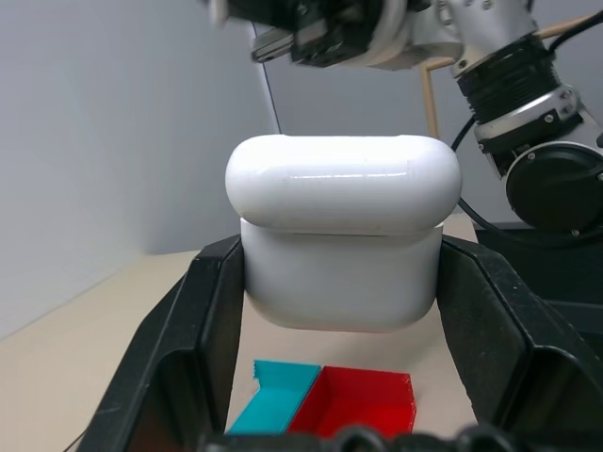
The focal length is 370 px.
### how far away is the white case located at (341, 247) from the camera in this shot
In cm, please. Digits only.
8.6

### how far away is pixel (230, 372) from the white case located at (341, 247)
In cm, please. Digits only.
3.7

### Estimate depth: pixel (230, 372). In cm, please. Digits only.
7.9

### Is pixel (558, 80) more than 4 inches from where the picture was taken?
yes

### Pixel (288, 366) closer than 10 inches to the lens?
no

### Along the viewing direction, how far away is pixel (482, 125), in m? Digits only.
0.268

